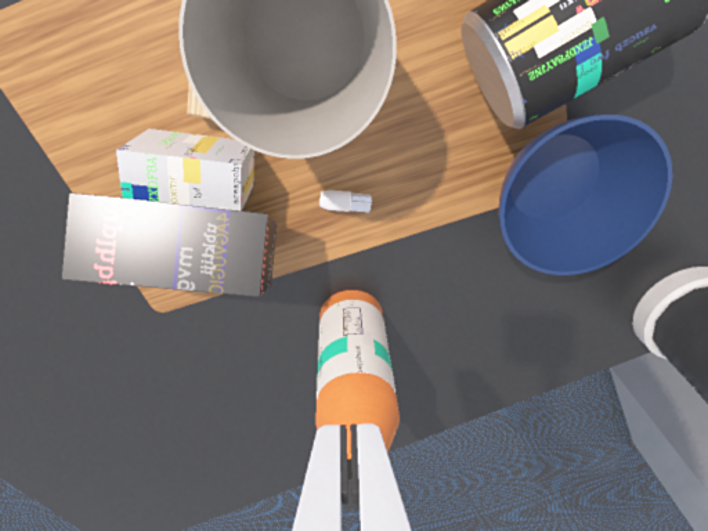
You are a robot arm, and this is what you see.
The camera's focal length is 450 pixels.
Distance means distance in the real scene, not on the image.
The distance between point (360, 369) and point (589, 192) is 22.2 cm.
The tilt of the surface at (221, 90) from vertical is 2°.
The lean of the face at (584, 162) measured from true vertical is 90°.
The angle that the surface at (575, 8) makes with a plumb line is 65°.
